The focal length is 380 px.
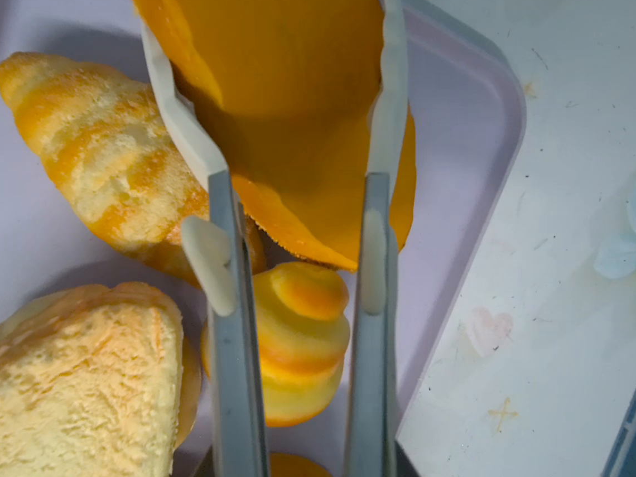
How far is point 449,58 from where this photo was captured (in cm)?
22.1

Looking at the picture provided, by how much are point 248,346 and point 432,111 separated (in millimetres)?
190

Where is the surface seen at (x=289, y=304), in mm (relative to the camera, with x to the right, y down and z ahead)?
(-12, 25, 151)

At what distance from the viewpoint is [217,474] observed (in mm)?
72

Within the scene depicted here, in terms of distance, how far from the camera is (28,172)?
0.176 m

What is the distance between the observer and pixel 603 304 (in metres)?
0.291

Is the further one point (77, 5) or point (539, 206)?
point (539, 206)

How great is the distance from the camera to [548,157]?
0.837 ft

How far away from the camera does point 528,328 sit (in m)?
0.277

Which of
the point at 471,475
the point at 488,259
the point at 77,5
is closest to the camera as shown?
the point at 77,5

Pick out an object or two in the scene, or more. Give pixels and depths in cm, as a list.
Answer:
- striped croissant (101, 155): 14.6 cm
- small ridged bun (298, 341): 14.8 cm
- oval loaf (276, 39): 12.5 cm

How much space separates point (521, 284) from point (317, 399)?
0.179m

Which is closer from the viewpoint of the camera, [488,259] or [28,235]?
[28,235]

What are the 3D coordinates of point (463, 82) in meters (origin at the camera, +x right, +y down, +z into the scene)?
(0.085, -0.085, 0.227)

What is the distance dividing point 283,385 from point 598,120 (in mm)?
260

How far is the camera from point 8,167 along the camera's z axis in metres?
0.174

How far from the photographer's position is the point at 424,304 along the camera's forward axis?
0.811ft

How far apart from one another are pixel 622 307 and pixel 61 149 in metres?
0.374
